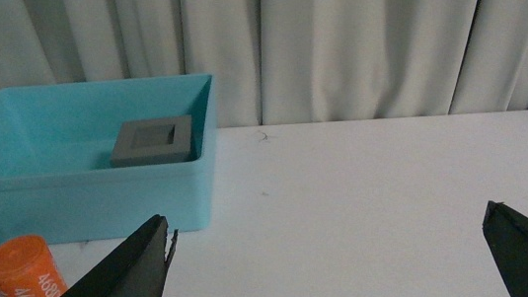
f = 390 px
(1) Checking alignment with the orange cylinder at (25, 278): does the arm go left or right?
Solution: Left
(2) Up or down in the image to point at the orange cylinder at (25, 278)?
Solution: Down
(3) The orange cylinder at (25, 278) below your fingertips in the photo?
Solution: Yes
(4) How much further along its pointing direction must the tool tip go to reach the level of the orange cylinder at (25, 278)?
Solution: 138 millimeters
